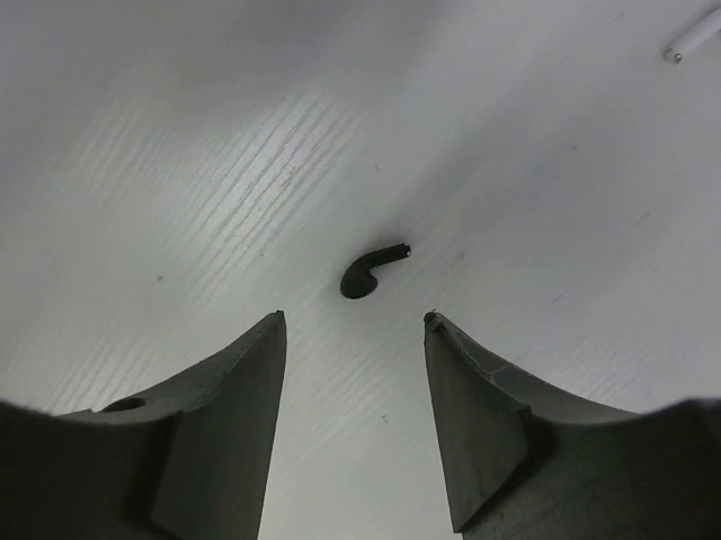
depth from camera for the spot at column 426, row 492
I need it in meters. 0.204 meters
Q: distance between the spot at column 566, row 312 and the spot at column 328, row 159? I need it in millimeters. 114 millimeters
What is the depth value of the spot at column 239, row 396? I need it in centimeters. 8.9 centimeters
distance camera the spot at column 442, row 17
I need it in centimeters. 15.7 centimeters
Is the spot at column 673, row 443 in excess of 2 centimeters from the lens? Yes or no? Yes
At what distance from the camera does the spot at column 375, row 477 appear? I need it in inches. 8.0 inches
